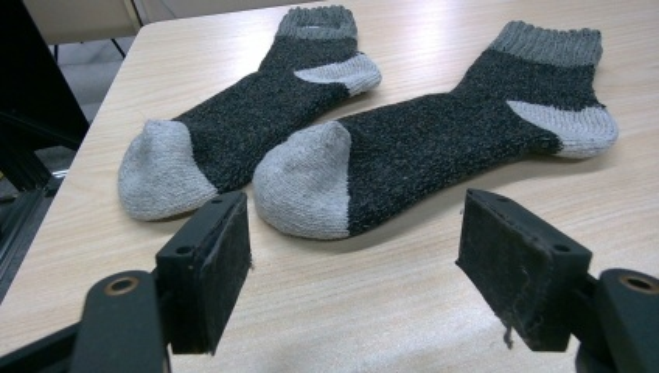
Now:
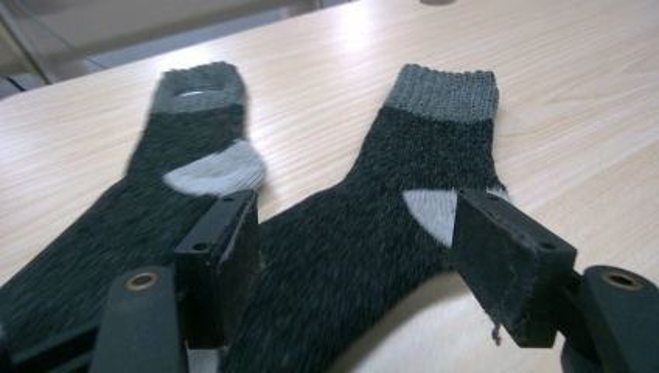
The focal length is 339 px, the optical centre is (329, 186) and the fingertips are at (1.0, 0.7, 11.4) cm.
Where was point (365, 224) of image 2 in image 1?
[472, 114]
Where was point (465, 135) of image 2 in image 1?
[565, 75]
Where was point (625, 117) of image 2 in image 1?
out of view
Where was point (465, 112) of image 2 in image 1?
[567, 58]
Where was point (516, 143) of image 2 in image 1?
[615, 92]
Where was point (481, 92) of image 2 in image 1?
[585, 45]
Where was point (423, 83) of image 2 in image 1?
[527, 35]
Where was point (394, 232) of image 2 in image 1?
[498, 119]
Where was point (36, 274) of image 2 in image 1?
[200, 112]
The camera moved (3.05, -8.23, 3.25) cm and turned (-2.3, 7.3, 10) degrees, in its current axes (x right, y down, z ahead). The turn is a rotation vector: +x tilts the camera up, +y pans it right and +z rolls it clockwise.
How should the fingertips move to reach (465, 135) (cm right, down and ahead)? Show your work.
Match in image 1: (565, 75)
Lens distortion: small
Corrected for the turn = (565, 75) rotated by (2.3, -7.3, -10) degrees = (487, 35)
Parallax in y = 35 - 135 = -100 px
Pixels from centre = 35 - 186 = -151 px
Depth = (focal length * move down - pixels from centre * move ahead) / parallax = (339 * (-8.23) - (-151) * 3.25) / (-100) = (-2789.97 - (-490.75)) / (-100) = -2299.22 / (-100) = 23.0 cm
Right of the camera = (x - centre x) * depth / focal length = (465 - 329) * 23.0 / 339 = 9.2 cm
Down from the camera = (y - centre y) * depth / focal length = (135 - 186) * 23.0 / 339 = -3.5 cm
From the fingertips = (right, down, depth) - fingertips = (9.2, -3.5, 23.0) - (1.0, 0.7, 11.4) = (8.2, -4.2, 11.6) cm
Between the fingers? no
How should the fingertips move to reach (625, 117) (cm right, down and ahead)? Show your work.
Match in image 1: out of view, so can't triangulate
Depth by eye: about 24.7 cm
Right of the camera: about 21.8 cm
Down from the camera: about -5.1 cm
From the fingertips = (right, down, depth) - fingertips = (21.8, -5.1, 24.7) - (1.0, 0.7, 11.4) = (20.8, -5.8, 13.3) cm
Between the fingers? no
